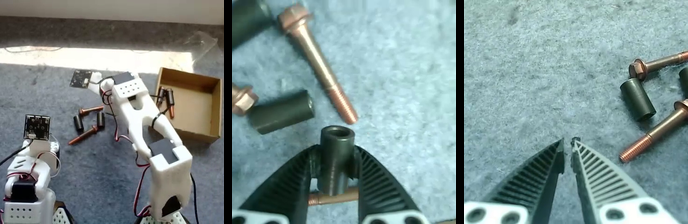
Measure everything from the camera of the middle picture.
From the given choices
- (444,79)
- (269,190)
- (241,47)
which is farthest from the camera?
(444,79)

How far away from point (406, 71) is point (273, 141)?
0.10m

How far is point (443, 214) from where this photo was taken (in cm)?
18.7

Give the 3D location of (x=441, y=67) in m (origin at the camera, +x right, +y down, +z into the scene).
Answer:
(0.065, -0.030, 0.141)

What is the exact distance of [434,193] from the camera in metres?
0.18

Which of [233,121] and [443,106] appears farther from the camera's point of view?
[443,106]

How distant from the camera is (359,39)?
126 mm

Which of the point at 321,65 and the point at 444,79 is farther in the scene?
the point at 444,79

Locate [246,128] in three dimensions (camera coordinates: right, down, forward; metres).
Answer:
(-0.061, 0.010, 0.132)

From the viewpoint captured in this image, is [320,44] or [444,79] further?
[444,79]

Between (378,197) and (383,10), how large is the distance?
0.330ft

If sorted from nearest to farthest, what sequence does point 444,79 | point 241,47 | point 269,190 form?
1. point 269,190
2. point 241,47
3. point 444,79

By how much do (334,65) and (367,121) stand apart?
1.76 inches

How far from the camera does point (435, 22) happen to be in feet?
0.42

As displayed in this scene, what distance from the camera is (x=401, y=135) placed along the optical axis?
6.05 inches

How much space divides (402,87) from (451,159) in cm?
7.7

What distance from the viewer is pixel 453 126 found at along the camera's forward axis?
0.16 metres

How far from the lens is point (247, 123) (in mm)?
132

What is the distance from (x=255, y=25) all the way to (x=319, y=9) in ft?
0.12

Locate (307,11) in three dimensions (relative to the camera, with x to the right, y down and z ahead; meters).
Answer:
(-0.018, -0.050, 0.106)

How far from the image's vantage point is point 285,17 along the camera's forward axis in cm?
10.2

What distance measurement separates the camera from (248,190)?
5.80 inches

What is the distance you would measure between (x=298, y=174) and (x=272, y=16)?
0.08 metres
